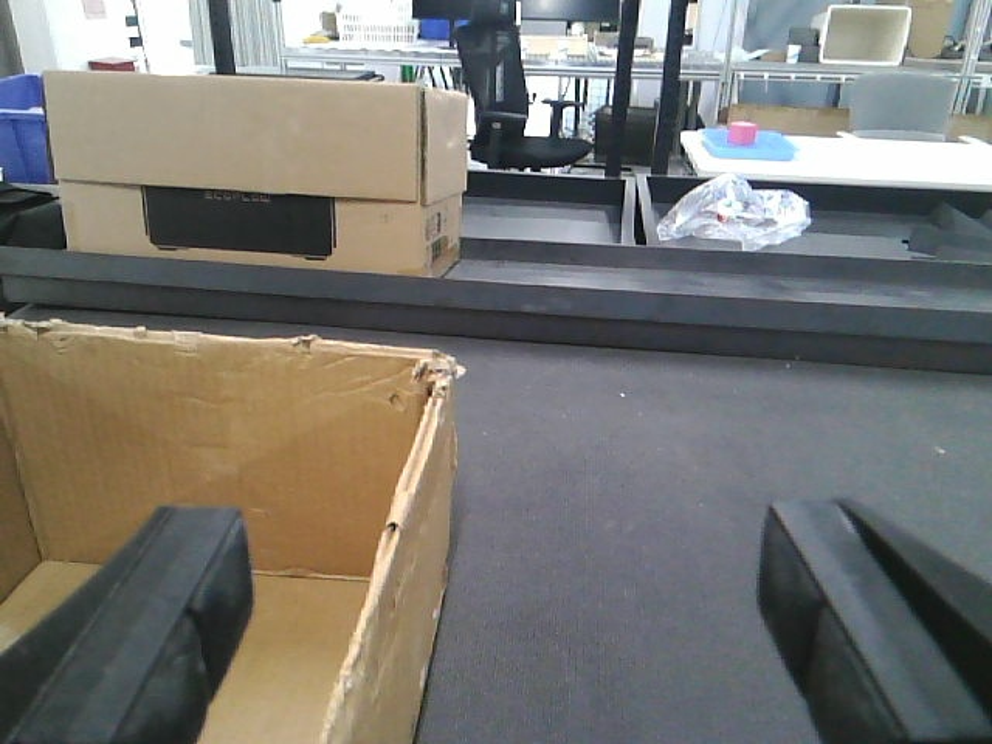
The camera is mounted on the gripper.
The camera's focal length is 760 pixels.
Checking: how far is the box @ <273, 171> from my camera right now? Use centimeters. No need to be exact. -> Approx. 91 centimeters
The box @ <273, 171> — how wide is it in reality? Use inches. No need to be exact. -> Approx. 9 inches
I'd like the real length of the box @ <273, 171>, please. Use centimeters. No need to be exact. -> Approx. 51 centimeters
